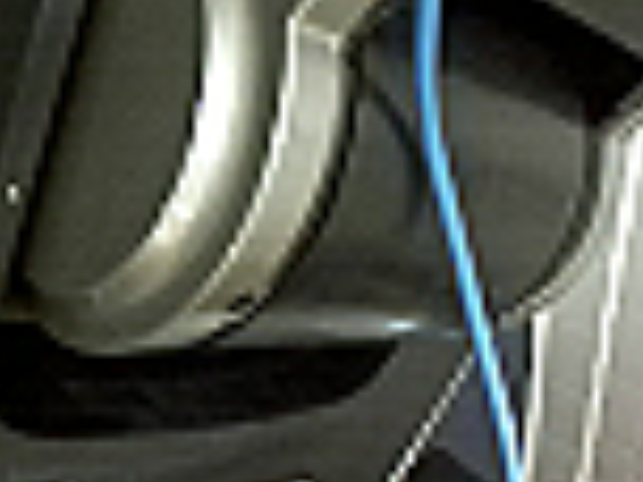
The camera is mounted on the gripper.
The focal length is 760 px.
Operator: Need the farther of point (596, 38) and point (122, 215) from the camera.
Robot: point (596, 38)
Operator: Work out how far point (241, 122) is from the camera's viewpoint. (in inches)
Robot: roughly 5.8 in
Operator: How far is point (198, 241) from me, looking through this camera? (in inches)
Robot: roughly 6.0 in
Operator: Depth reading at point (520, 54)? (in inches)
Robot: roughly 8.5 in
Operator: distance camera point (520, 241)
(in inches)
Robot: roughly 9.0 in
